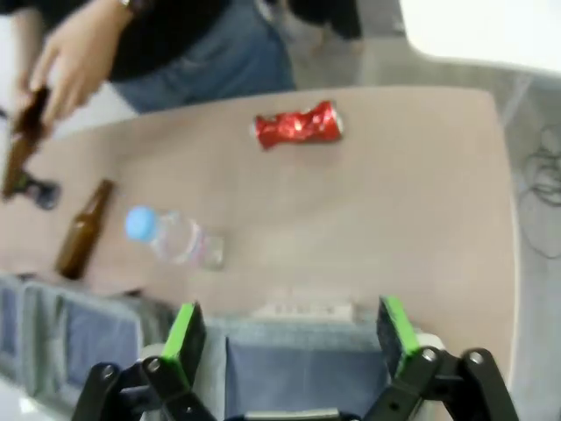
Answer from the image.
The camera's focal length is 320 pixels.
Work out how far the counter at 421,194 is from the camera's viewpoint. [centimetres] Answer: Around 39.0 cm
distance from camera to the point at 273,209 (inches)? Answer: Around 17.4 in
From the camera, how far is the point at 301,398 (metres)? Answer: Around 0.349 m
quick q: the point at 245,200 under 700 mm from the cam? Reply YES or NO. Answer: YES
